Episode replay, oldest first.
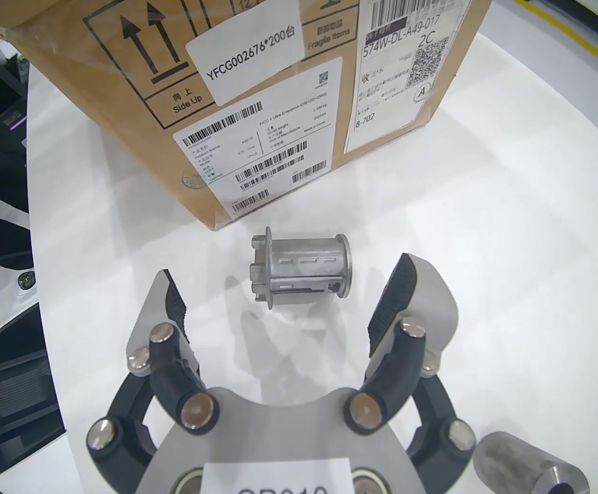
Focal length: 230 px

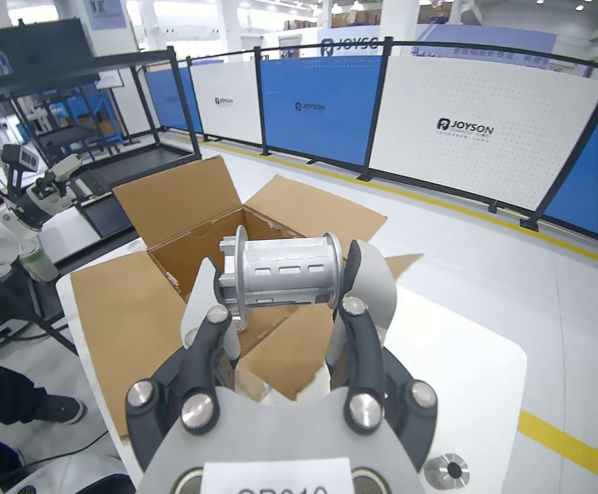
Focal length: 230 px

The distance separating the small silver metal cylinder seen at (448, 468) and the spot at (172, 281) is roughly 455 millimeters.
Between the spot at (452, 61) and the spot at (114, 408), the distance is 2431 millimeters.
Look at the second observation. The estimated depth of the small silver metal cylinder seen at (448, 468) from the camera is 262 millimeters.
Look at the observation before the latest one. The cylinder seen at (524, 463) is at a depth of 111 millimeters.
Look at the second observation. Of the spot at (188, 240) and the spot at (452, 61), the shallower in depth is the spot at (188, 240).
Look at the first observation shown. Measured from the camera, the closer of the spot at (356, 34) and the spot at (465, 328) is the spot at (356, 34).
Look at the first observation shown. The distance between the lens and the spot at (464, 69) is 237 millimeters.
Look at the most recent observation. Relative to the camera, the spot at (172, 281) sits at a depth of 362 millimeters.
